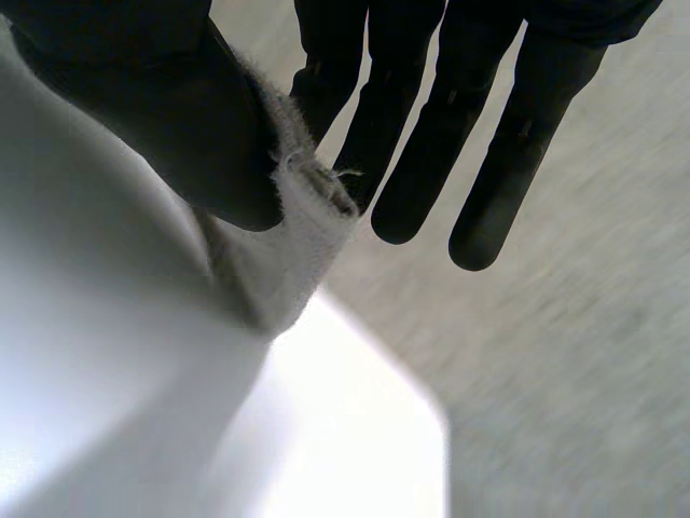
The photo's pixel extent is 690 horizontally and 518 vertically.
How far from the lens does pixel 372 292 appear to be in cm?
60.7

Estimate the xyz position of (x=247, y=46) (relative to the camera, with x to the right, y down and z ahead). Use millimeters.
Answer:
(-128, -285, 578)

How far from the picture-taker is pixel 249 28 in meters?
0.566

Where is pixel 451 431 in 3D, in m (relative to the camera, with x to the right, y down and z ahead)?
(0.160, 0.256, 0.617)

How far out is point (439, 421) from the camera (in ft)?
2.043

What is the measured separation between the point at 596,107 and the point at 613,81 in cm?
3.1

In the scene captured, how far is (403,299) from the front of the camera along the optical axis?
0.598 meters

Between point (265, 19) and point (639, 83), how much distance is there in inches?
18.09

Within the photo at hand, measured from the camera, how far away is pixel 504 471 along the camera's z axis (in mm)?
615

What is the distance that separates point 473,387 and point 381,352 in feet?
0.460

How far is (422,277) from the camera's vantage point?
0.585m

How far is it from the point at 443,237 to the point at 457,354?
169 millimetres

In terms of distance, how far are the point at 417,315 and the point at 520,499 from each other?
31.4 centimetres

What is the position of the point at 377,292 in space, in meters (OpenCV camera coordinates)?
(0.052, 0.053, 0.604)

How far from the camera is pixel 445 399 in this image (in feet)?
2.019

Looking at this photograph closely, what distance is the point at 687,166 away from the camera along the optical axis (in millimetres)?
478

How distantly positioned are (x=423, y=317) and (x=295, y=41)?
413 millimetres

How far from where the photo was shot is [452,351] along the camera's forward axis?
59.9cm
